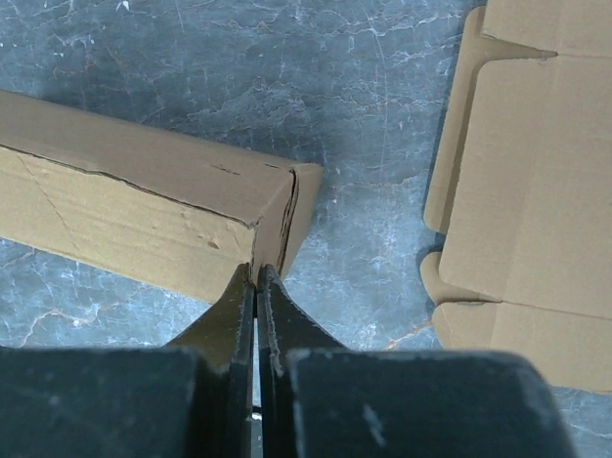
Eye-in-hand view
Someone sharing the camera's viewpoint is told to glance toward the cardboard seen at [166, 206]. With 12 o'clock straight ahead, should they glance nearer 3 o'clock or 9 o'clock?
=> 9 o'clock
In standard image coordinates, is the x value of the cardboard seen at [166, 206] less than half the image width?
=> Yes
